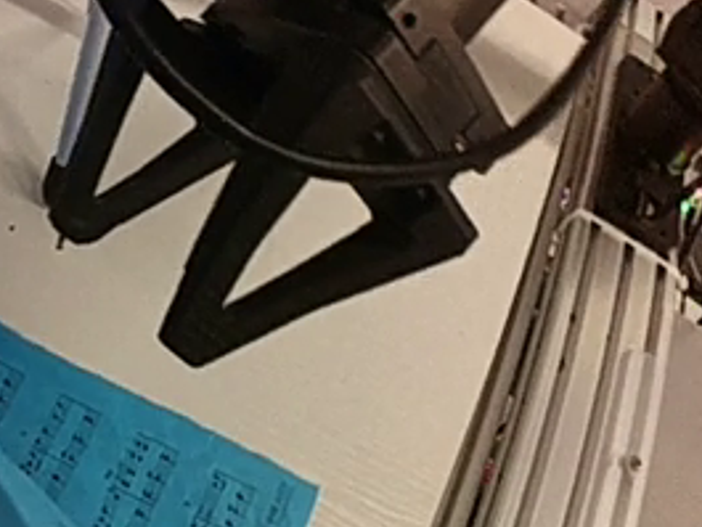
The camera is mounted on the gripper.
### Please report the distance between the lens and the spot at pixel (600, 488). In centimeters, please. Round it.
Approx. 50 centimeters

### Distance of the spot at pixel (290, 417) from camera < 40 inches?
Yes

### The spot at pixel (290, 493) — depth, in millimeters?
Approx. 431 millimeters

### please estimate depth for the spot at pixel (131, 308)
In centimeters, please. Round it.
Approx. 45 centimeters

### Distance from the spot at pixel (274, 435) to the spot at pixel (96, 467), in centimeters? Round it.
Approx. 9 centimeters

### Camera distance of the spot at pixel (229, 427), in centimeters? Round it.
Approx. 44 centimeters

